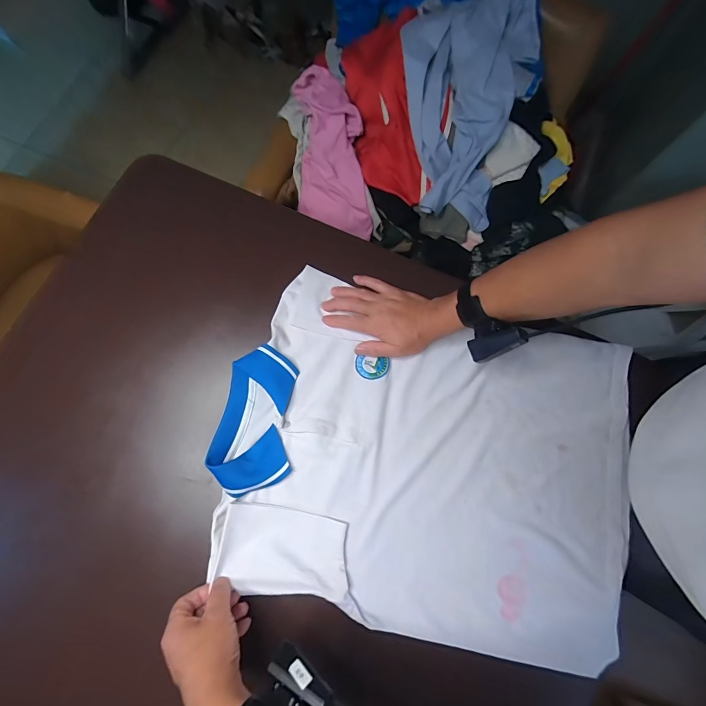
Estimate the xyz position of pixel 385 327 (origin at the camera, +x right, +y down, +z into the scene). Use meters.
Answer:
(0.049, -0.039, 0.526)

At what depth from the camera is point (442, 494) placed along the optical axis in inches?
19.52

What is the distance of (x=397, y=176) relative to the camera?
782mm

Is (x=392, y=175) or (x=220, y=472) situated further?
(x=392, y=175)

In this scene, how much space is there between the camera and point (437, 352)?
544 mm

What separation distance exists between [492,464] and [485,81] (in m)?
0.71

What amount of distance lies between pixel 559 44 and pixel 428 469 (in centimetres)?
91.3

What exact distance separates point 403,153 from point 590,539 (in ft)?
2.49

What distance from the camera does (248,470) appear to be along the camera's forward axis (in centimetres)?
48.8

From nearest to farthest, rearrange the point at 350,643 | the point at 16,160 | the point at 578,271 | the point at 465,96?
1. the point at 578,271
2. the point at 350,643
3. the point at 465,96
4. the point at 16,160

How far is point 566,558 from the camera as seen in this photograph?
485 millimetres

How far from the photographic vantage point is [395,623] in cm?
46.1

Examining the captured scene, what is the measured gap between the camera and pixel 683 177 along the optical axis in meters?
0.86

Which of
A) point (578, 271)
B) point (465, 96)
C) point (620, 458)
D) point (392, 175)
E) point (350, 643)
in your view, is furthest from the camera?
point (392, 175)

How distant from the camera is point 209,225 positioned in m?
0.75

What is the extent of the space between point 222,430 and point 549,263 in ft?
1.52

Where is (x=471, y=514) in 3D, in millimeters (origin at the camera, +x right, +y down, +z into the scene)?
(165, 226, 492)

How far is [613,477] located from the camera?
51.4 centimetres

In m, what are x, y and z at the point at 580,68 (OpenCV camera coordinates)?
(0.546, -0.685, 0.847)

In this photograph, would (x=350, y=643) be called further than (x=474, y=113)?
No

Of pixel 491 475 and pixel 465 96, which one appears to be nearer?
pixel 491 475

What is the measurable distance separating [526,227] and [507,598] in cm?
65.2

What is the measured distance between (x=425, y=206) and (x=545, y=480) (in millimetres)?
564
